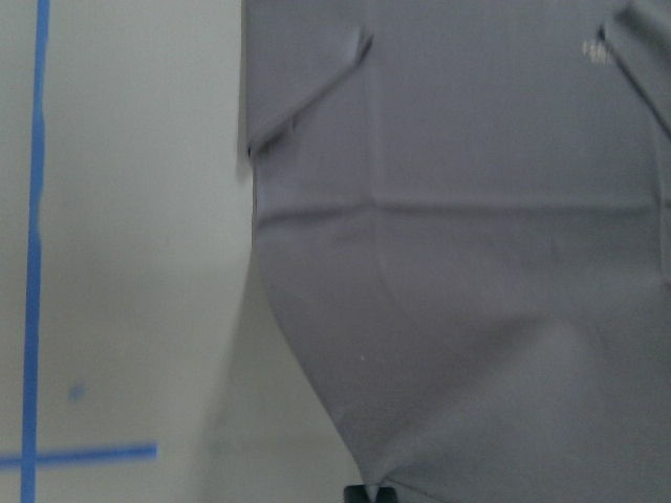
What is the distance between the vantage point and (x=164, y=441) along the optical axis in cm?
36.9

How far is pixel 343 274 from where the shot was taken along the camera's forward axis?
38.6 centimetres

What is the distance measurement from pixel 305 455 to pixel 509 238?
244 millimetres

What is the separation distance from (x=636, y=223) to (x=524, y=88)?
6.22 inches

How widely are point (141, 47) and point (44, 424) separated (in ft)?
0.99

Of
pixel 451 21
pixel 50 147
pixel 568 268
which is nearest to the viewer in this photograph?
pixel 50 147

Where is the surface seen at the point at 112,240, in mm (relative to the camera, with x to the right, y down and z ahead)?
(-174, -11, 380)

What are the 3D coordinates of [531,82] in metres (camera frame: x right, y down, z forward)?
(0.180, -0.159, 0.450)

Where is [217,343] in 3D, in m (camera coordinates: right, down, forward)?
(-0.094, 0.070, 0.385)

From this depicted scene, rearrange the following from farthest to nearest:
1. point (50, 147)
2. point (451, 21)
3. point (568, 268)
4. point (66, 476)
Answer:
point (451, 21)
point (568, 268)
point (50, 147)
point (66, 476)

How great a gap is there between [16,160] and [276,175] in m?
0.20

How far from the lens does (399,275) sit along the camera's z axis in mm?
386

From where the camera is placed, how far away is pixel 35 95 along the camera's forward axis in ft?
1.25

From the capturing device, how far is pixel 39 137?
0.38 meters

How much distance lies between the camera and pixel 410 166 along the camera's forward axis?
41.3 cm

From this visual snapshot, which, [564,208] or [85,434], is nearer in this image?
[85,434]

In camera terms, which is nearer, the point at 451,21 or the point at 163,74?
the point at 163,74

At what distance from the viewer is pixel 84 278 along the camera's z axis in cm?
37.2

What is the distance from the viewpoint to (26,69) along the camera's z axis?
38.1 centimetres

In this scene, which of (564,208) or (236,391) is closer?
(236,391)

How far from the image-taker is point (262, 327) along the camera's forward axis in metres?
0.39

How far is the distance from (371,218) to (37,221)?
257 mm

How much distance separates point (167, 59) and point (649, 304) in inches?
17.94
